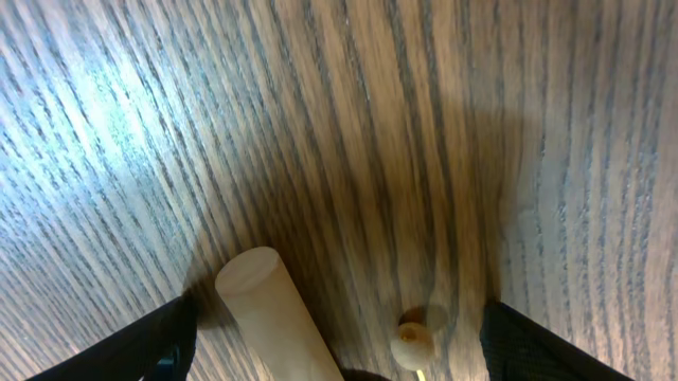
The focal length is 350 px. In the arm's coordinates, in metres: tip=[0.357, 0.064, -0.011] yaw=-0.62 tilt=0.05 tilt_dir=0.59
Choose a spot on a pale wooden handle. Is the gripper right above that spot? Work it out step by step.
Pale wooden handle: pixel (255, 286)
Going straight down, the gripper lands at: (337, 313)
Error right in the picture: about -0.018 m
Error up in the picture: about 0.022 m
Picture right, in the arm's axes = (cos(yaw), sin(yaw)) = (cos(-0.62), sin(-0.62)) = (0.814, -0.581)
Picture up, in the arm's axes = (-sin(yaw), cos(yaw)) = (0.581, 0.814)
Move = error right * picture right + error up * picture up = -0.018 * (0.814, -0.581) + 0.022 * (0.581, 0.814) = (-0.002, 0.028) m
Target = tip + move = (0.357, 0.064) + (-0.002, 0.028) = (0.355, 0.092) m
Distance to move = sqrt((-0.002)^2 + 0.028^2) = 0.028 m
Lined up (within 0.02 m)? 0.028 >= 0.02, so no
